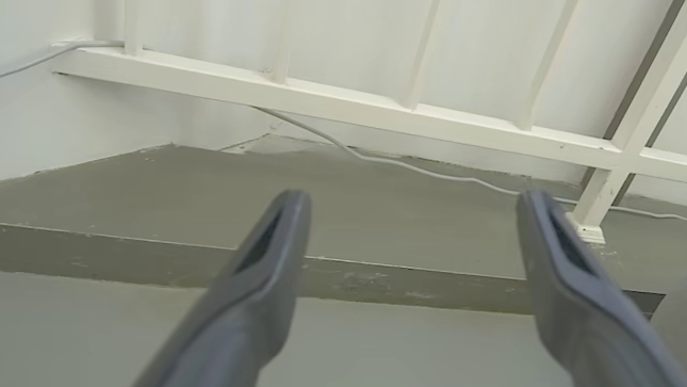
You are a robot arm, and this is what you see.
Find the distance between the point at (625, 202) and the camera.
106.0 cm
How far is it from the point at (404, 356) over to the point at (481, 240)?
24.3 cm
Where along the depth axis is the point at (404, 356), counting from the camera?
70.4 cm
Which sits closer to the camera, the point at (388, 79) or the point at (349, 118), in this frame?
the point at (349, 118)
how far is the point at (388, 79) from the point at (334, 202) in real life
29.3 cm
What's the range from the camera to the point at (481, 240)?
83.9 cm
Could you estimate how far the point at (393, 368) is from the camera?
68.7 cm
